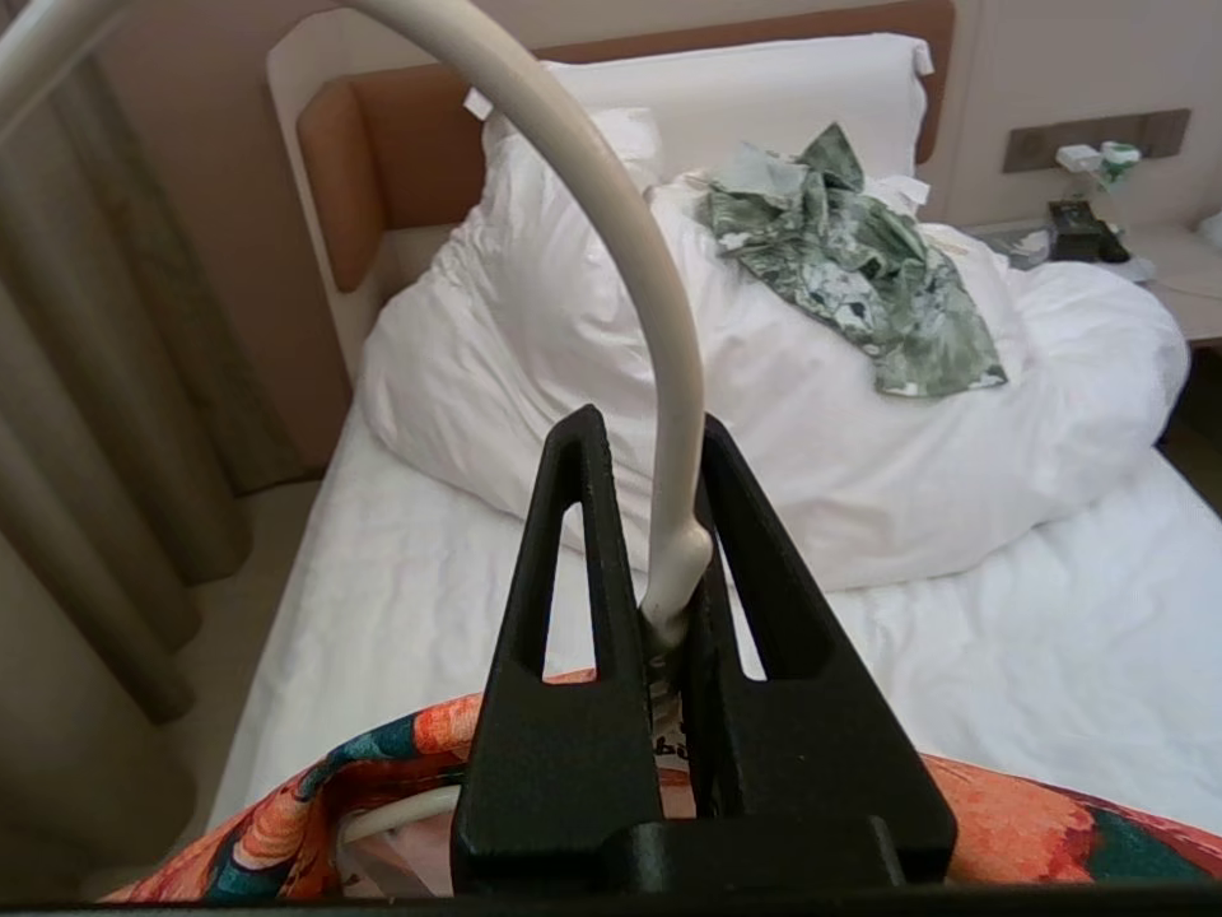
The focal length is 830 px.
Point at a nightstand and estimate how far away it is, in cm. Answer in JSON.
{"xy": [1209, 280], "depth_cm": 163.4}
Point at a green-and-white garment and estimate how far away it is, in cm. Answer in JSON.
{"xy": [853, 255], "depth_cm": 95.2}
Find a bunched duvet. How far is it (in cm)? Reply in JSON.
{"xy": [891, 420], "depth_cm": 95.0}
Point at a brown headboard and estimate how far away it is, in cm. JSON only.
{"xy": [344, 166], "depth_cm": 145.4}
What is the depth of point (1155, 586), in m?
0.963
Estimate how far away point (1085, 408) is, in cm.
103.6
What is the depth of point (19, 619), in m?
1.388
